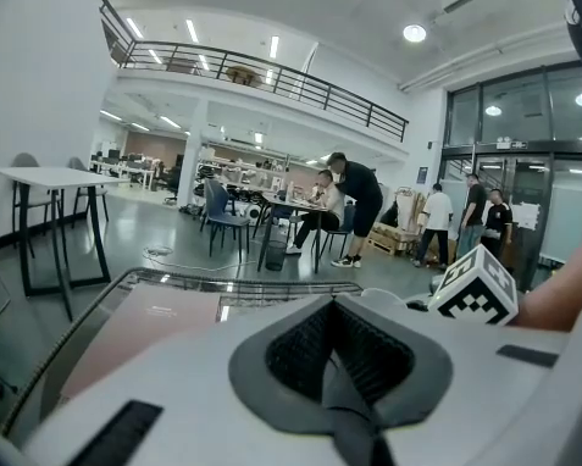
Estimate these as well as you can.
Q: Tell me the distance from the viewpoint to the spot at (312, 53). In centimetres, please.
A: 356.6
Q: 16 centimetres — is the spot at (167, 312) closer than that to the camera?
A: No
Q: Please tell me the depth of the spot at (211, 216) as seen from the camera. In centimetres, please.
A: 191.4
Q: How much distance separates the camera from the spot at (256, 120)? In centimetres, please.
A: 389.9
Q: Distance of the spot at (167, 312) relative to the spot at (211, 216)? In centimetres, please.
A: 178.4
